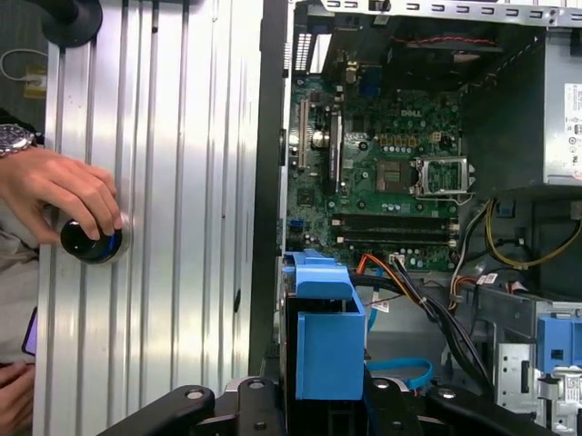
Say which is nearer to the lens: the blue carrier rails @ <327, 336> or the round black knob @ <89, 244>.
the blue carrier rails
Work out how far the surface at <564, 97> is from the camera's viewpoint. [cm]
32.5 cm
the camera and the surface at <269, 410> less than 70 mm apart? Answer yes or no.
no
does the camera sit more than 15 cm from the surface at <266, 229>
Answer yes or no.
yes
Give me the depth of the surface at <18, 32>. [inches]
53.4 in
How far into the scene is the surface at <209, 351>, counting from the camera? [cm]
46.6 cm
